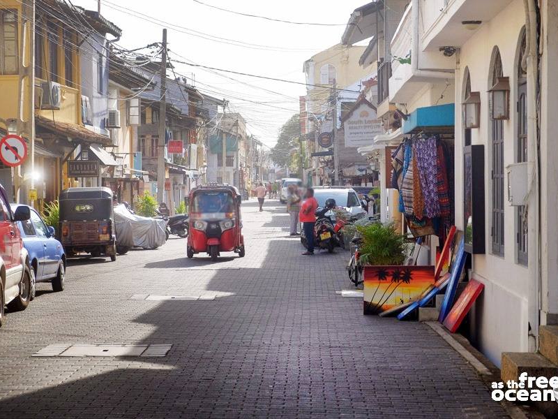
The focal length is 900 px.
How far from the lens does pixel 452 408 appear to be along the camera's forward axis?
279 inches

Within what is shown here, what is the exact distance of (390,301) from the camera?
13.1 m

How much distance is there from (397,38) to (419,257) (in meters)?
6.92

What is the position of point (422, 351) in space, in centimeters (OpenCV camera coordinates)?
(155, 154, 976)

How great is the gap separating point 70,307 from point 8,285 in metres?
1.88

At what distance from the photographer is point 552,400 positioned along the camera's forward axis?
6.83 m

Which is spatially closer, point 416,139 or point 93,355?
point 93,355

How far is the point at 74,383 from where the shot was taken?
312 inches

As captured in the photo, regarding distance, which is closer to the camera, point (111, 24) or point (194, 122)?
point (111, 24)

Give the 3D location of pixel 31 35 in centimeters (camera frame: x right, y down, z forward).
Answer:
(-579, -406, 2119)

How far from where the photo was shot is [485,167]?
11.5 m

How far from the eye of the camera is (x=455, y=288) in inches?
477

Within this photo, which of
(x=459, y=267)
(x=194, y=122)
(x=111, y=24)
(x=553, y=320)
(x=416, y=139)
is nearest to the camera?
(x=553, y=320)

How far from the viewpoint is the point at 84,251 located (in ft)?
77.4

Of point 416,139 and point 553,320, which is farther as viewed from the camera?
point 416,139

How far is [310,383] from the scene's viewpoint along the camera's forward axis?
7.97m

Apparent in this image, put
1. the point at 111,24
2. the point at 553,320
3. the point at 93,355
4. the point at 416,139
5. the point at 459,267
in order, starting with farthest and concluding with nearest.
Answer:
the point at 111,24, the point at 416,139, the point at 459,267, the point at 93,355, the point at 553,320

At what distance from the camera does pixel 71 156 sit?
32.0 metres

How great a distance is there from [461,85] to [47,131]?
61.5 feet

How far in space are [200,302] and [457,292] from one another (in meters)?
4.40

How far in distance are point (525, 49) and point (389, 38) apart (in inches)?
775

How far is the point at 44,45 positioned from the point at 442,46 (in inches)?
784

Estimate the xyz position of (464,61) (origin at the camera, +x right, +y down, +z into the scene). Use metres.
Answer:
(2.73, -2.17, 13.23)
